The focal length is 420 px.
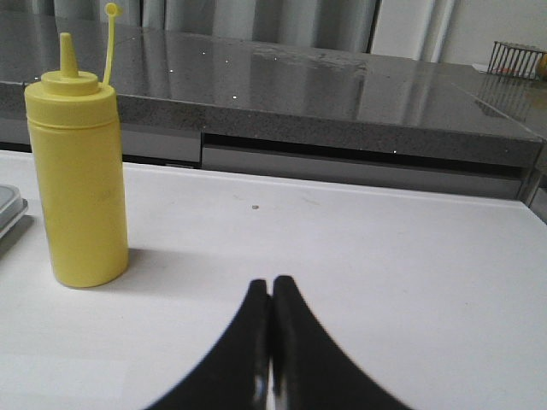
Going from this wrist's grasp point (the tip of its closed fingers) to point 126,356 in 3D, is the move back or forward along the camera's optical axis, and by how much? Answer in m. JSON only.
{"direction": "forward", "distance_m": 0.186}

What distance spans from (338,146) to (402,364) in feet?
1.003

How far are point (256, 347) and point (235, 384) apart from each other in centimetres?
1.2

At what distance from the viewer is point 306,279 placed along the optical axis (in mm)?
402

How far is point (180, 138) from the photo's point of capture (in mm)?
581

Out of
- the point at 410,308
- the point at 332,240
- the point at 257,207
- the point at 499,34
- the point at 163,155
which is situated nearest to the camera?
the point at 410,308

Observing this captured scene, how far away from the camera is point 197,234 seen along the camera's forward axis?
1.476 ft

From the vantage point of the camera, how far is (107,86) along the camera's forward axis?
12.67 inches

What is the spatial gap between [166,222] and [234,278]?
0.120 meters

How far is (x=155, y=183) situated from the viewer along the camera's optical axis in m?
0.544

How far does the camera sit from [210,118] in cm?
55.0

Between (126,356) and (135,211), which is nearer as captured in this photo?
(126,356)

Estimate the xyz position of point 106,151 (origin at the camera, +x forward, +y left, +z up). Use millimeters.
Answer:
(312, 122, 32)

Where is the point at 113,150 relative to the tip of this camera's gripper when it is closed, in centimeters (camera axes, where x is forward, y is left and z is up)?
(20.3, 12.2, 6.6)

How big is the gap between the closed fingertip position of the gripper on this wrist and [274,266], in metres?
0.302

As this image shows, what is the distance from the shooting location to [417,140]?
1.828 ft

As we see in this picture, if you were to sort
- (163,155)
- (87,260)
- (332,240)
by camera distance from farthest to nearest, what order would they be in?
(163,155), (332,240), (87,260)

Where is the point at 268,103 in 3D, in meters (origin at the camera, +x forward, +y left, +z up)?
(0.577, 0.003, 0.125)

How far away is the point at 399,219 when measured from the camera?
1.721 ft

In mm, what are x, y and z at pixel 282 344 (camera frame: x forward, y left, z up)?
(84, -2, -30)

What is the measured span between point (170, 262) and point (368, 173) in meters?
0.320

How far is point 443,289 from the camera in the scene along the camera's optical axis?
40.9cm

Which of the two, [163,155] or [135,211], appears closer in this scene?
[135,211]

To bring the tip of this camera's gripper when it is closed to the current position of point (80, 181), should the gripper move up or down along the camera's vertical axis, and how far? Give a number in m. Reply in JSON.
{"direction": "up", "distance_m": 0.042}

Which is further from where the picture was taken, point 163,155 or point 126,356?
point 163,155

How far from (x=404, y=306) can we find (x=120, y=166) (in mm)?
274

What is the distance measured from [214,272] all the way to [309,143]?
239 mm
